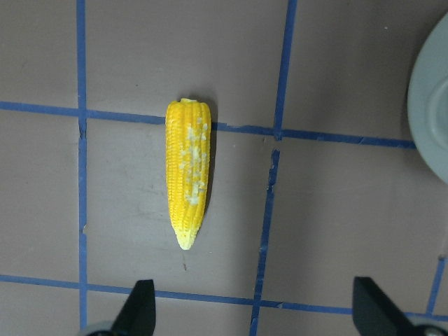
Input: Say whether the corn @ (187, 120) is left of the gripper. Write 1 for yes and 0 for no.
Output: 1
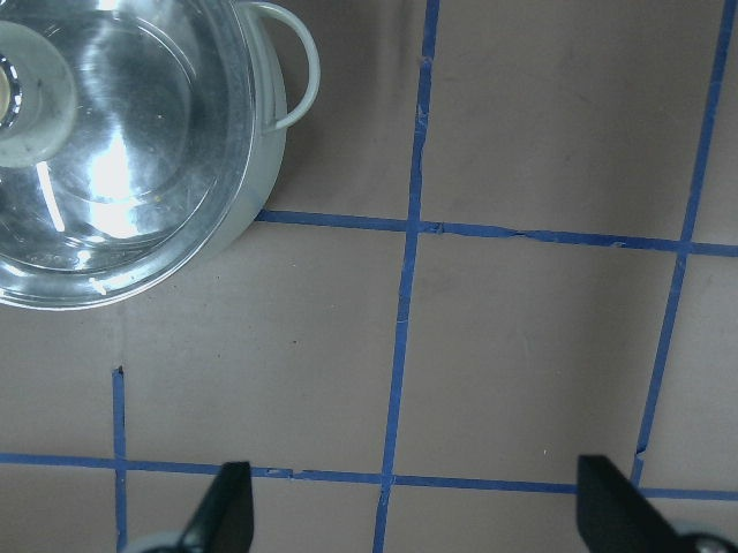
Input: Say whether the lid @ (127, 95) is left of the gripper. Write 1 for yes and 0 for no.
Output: 1
